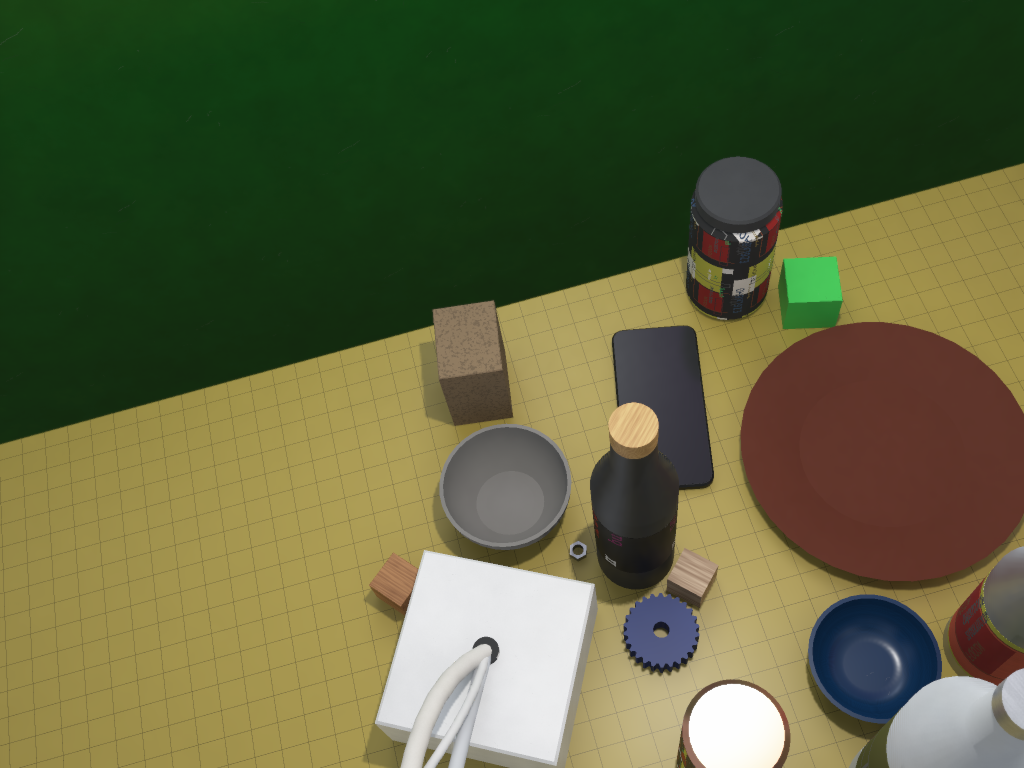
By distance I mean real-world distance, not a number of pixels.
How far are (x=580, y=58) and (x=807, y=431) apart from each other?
1.522ft

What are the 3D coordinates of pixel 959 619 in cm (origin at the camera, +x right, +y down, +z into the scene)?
(31.1, 16.4, 77.7)

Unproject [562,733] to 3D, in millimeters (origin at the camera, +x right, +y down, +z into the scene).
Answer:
(34, 236, 754)

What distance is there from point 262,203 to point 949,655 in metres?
0.80

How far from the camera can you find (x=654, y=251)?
4.817ft

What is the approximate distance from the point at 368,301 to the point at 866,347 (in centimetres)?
67.6

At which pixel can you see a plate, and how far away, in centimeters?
[886,451], 88.9 centimeters

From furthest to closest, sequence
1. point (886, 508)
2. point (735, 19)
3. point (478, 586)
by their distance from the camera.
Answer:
point (735, 19)
point (886, 508)
point (478, 586)

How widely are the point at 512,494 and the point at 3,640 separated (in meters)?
0.42

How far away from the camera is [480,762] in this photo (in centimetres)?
81.4

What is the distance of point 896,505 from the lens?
0.87 m

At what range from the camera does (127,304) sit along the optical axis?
1.29 metres

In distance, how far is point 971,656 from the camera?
0.77 meters

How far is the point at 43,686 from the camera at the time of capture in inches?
34.41

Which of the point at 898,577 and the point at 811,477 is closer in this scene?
the point at 898,577

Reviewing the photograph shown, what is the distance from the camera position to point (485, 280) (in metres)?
1.43

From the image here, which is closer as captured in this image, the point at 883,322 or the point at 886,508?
the point at 886,508

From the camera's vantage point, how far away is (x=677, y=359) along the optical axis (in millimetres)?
942
